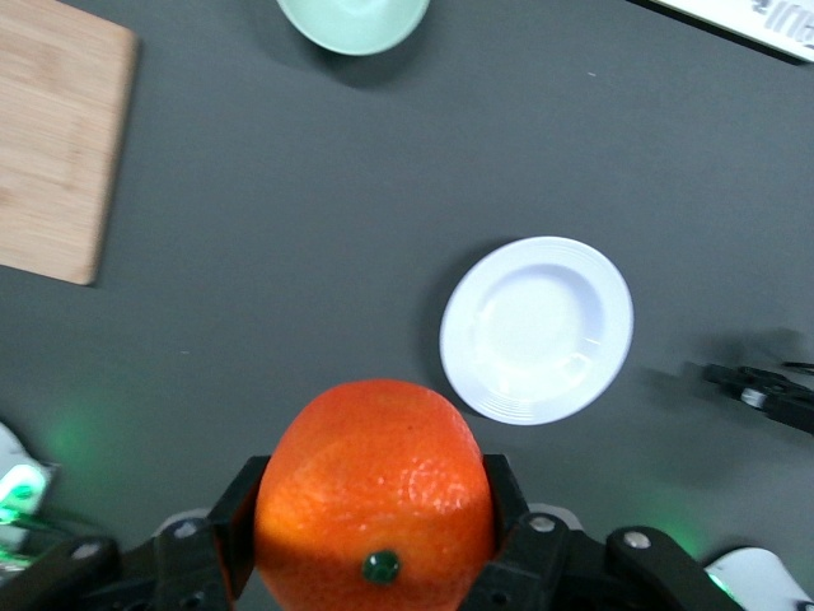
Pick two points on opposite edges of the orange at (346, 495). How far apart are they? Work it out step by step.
Physical size: about 5.9 cm
Endpoints: (258, 495), (489, 495)
Size in the image = 489 - 258 = 231 px
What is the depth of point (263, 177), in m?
0.49
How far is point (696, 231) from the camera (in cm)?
57.5
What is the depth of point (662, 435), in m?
0.65
